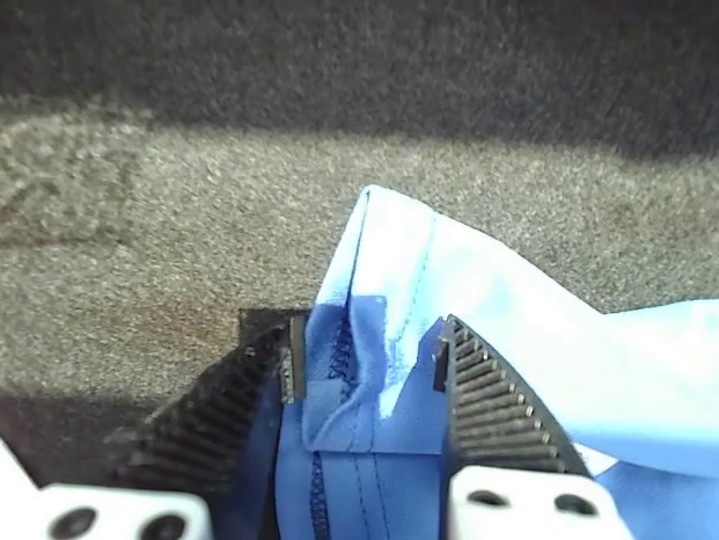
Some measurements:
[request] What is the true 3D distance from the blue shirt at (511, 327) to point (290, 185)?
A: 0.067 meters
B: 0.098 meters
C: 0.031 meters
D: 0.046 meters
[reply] A
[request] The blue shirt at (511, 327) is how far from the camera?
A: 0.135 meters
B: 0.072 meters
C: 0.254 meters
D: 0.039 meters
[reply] A
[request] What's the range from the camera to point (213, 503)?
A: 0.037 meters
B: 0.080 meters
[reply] B
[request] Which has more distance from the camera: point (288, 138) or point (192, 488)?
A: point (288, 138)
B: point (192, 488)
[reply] A
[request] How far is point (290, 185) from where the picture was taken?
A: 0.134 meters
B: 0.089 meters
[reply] A
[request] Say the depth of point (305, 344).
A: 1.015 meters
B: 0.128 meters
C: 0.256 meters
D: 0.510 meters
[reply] B
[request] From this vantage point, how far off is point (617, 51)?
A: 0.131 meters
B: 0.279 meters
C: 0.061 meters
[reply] A
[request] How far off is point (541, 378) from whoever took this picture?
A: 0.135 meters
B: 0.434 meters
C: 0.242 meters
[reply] A
